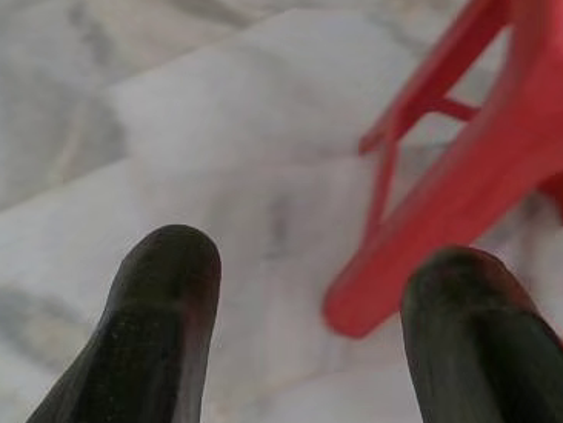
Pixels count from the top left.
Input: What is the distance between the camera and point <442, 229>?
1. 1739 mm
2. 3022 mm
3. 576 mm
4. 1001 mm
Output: 3
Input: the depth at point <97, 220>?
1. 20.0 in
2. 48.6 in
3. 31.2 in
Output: 3
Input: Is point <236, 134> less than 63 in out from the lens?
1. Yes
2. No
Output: 1
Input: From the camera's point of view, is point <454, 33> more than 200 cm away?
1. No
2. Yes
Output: 1
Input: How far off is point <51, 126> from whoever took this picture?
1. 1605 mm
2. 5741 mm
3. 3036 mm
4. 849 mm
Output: 4
